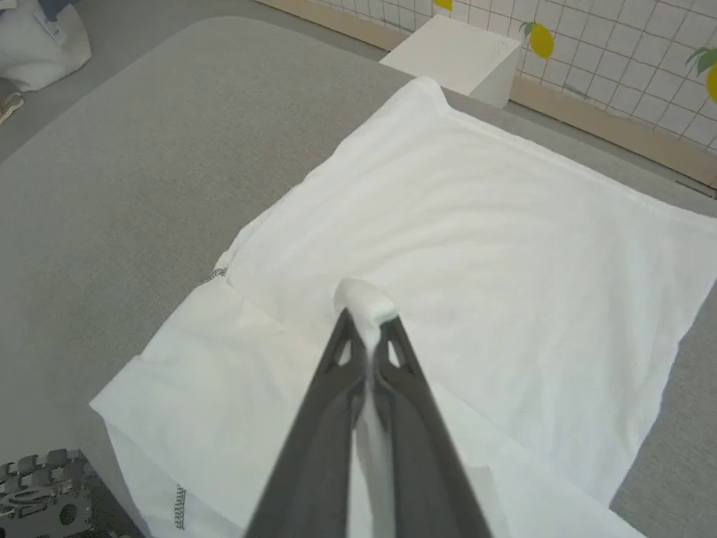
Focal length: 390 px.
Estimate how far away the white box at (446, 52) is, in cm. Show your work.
Real span ≈ 24.9 cm
Endpoints: (408, 38), (513, 76)
Span in the image = √((513 - 408)² + (76 - 38)²) = 112 px
Distance = focal length · real span / span in the image = 390 · 24.9 / 112 = 86.7 cm
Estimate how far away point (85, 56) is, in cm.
128.7
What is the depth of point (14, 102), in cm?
124.5
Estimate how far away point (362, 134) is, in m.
0.38
